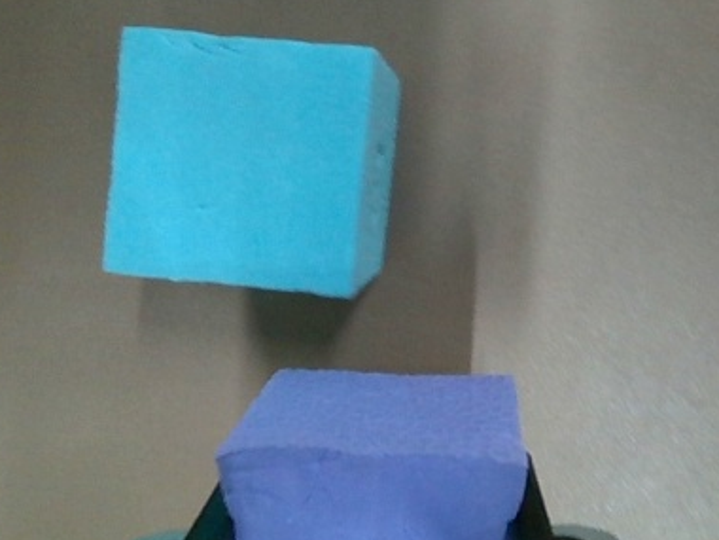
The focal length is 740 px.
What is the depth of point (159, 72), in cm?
17.6
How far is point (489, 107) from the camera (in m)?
0.23
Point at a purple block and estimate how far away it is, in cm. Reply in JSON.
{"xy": [373, 486], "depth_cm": 13.3}
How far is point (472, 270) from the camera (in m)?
0.23
